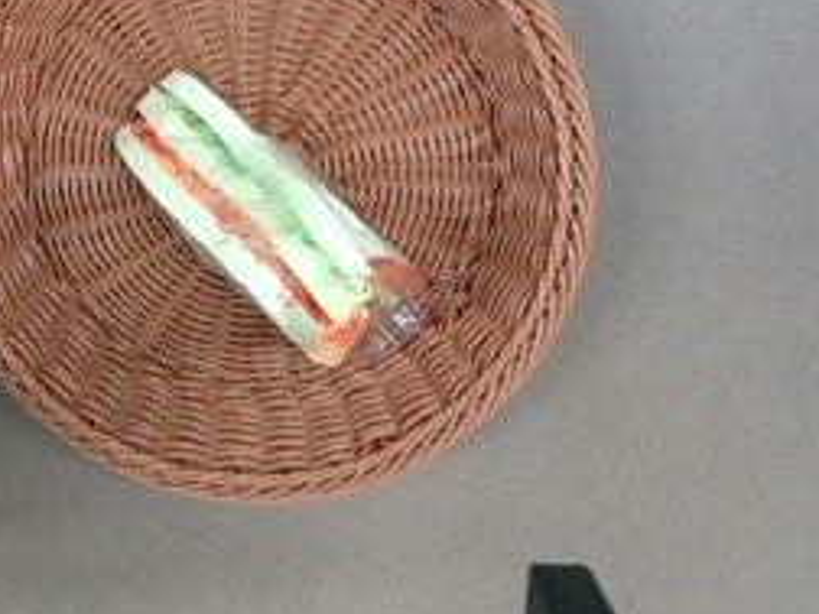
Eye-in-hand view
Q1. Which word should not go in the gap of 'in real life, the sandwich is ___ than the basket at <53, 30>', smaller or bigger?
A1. bigger

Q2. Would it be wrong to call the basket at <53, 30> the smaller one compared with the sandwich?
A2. yes

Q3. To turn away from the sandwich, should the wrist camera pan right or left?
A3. right

